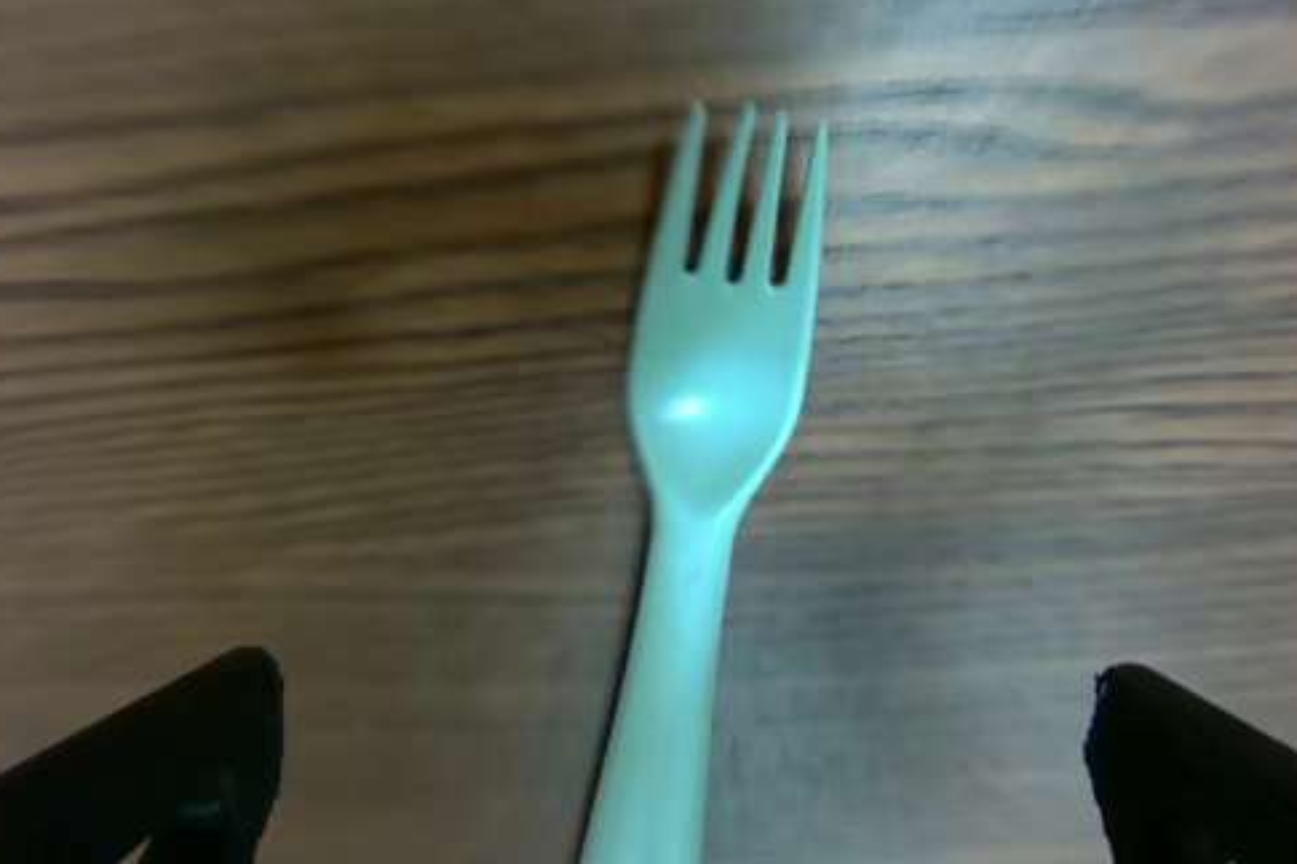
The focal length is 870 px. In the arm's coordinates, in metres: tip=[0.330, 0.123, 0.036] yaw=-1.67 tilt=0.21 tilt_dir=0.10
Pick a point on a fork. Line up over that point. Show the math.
Fork: pixel (720, 394)
Spot straight below the gripper: (697, 547)
Offset right in the image ≈ 0.004 m
Offset up in the image ≈ 0.024 m
Image right, in the arm's axes = (cos(yaw), sin(yaw)) = (cos(-1.67), sin(-1.67)) = (-0.099, -0.995)
Image up, in the arm's axes = (-sin(yaw), cos(yaw)) = (0.995, -0.099)
Move = offset right × image right + offset up × image up = 0.004 × (-0.099, -0.995) + 0.024 × (0.995, -0.099) = (0.023, -0.006) m
New position = tip + move = (0.330, 0.123) + (0.023, -0.006) = (0.353, 0.117) m
Distance to move = √(0.023² + (-0.006)²) = 0.024 m
Already lined up (within 0.02 m)? 0.024 ≥ 0.02, so no
